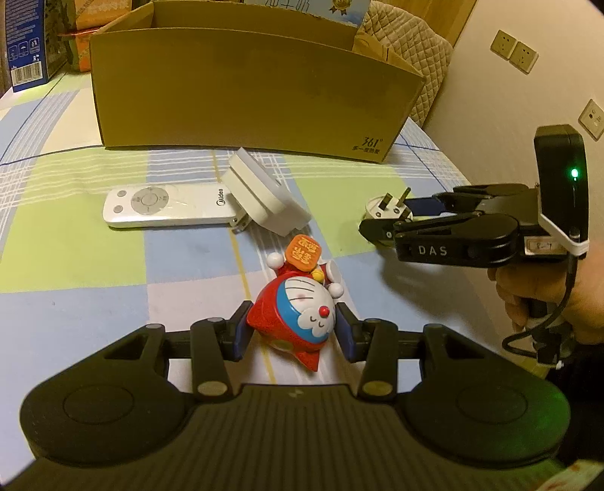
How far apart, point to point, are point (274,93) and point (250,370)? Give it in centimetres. 23.1
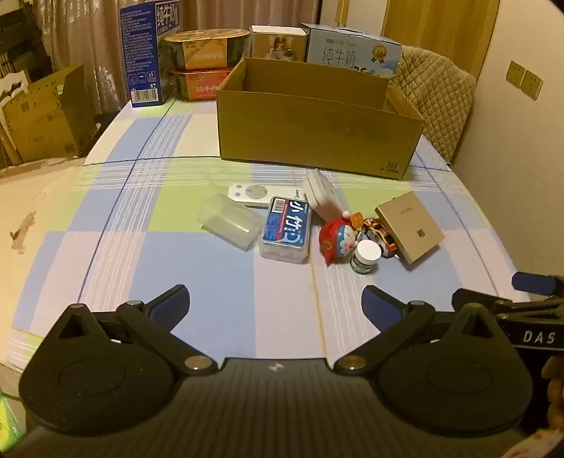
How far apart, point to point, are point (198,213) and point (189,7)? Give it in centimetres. 142.9
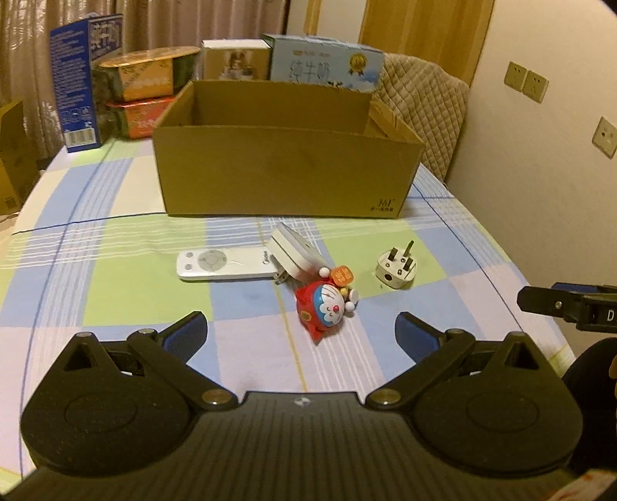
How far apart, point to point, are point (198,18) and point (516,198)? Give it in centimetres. 155.7
